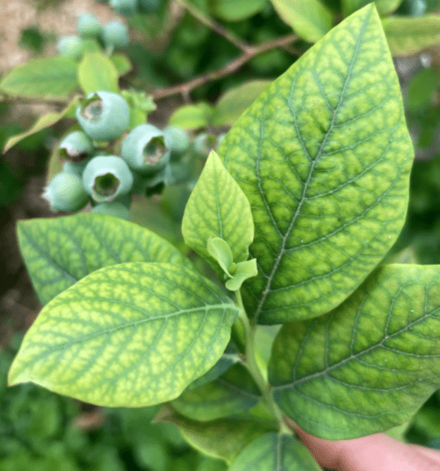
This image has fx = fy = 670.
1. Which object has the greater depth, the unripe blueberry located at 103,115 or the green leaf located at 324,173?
The unripe blueberry is farther.
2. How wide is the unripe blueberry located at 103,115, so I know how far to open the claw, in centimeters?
It's about 1.2 centimeters across.
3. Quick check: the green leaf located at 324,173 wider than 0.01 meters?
Yes
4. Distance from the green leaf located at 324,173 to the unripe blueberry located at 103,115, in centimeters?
About 5.5 centimeters apart.
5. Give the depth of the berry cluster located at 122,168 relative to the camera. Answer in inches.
Estimated at 5.7 inches.
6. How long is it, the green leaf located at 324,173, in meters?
I'd guess 0.055 meters.
